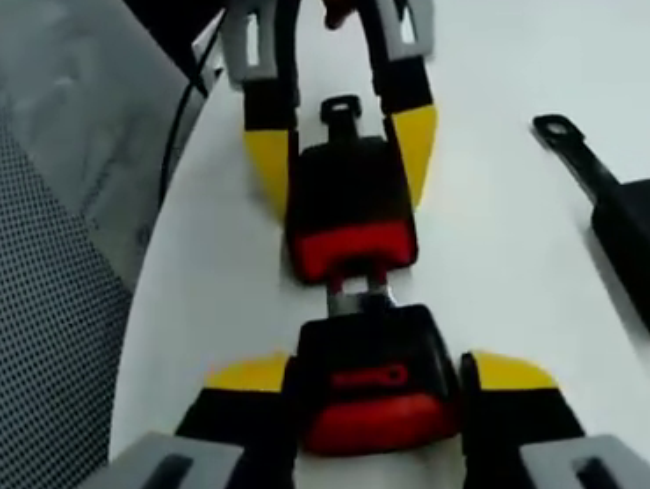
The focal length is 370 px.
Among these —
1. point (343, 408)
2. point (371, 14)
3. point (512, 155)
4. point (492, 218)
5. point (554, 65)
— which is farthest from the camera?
point (554, 65)

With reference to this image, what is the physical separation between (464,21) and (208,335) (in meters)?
0.395

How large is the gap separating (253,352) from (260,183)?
0.102 m

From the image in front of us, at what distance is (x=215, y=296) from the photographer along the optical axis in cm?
16.4

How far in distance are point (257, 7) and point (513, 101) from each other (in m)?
0.186

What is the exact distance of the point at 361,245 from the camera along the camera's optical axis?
0.140 m

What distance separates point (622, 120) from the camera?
18.9cm

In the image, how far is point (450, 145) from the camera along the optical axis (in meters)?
0.201

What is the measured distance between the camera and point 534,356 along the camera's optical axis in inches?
4.66

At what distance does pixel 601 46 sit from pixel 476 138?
0.251m

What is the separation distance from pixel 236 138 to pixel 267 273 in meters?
0.121

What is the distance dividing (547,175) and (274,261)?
0.151 metres

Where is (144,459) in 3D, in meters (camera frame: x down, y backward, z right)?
(0.043, -0.057, -0.036)

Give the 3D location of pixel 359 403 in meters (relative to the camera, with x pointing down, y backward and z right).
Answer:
(0.047, -0.101, 0.009)

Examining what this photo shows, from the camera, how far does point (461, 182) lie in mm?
181

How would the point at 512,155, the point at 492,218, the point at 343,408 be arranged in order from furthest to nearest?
1. the point at 512,155
2. the point at 492,218
3. the point at 343,408

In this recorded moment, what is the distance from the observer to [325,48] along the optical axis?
32.8cm

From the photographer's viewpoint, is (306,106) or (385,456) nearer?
(385,456)

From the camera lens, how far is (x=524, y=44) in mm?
282

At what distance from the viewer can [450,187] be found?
0.592 feet

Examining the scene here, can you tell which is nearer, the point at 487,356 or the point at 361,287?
the point at 487,356

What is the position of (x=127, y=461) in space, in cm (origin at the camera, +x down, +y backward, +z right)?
(4.4, -5.6, -3.9)

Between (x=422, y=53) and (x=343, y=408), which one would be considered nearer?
(x=343, y=408)
